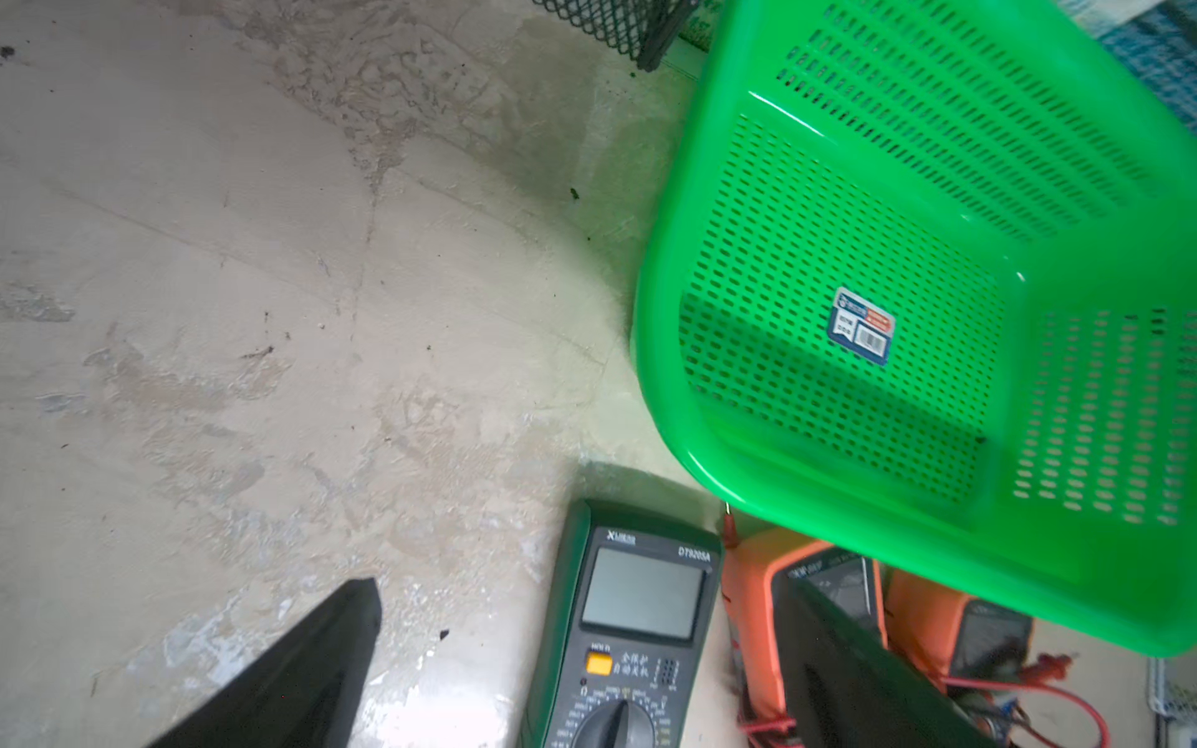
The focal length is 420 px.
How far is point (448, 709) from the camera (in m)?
0.205
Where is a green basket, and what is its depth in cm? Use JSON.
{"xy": [924, 154], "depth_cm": 27.2}
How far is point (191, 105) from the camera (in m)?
0.187
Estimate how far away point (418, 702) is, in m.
0.201
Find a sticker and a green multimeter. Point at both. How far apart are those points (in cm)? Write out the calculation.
Sticker: at (862, 325), depth: about 28.2 cm
Green multimeter: at (633, 590), depth: about 20.8 cm
Offset across the image: about 20.9 cm
Depth offset = 28.2 - 20.8 = 7.4 cm
Straight-line distance = sqrt(offset across the image^2 + depth offset^2) = sqrt(20.9^2 + 7.4^2) = 22.2 cm
